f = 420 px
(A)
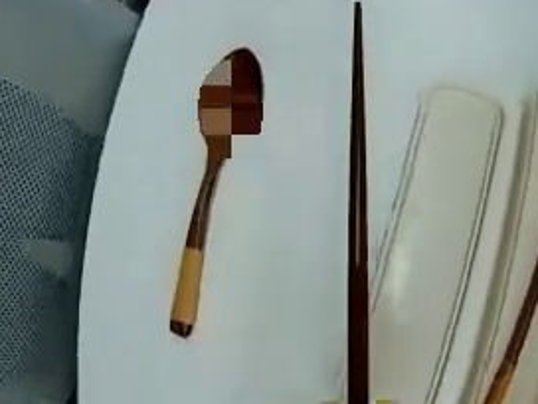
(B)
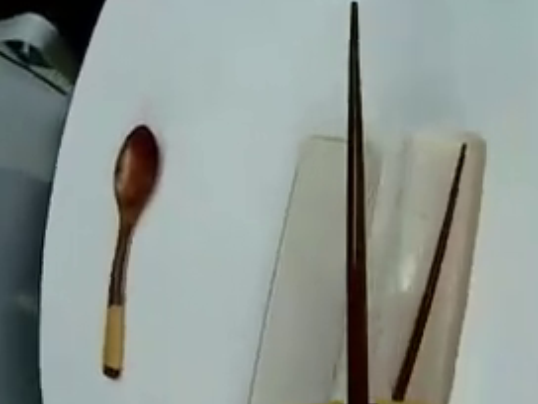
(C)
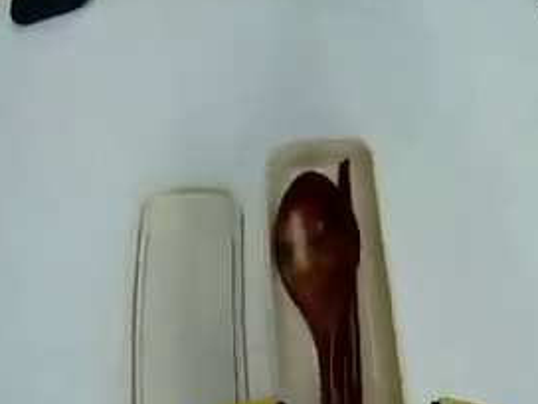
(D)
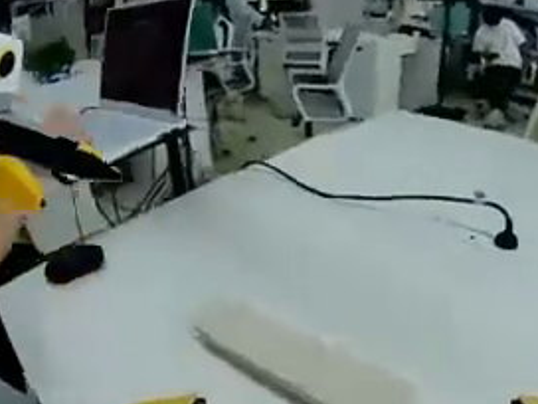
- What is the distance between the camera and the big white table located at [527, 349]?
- 14.6 inches
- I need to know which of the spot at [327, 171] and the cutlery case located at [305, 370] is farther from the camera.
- the spot at [327, 171]
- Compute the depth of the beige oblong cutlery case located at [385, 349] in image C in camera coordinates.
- 6.2 inches
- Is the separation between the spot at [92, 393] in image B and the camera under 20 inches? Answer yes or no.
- yes
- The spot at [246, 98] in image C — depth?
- 9.6 inches
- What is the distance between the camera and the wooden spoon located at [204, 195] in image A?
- 10.1 inches
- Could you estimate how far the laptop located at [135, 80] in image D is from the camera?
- 33.6 inches
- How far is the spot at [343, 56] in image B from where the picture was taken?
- 11.5 inches
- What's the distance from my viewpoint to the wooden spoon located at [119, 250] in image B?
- 11.4 inches
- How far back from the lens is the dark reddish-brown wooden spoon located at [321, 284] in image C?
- 6.7 inches
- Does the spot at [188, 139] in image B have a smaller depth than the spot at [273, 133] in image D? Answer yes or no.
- yes
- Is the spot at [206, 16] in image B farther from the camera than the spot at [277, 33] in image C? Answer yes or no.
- yes
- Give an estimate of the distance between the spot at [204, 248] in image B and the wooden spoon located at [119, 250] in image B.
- 2.6 inches
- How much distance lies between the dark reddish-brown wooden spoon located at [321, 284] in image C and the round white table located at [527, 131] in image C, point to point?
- 6.4 inches
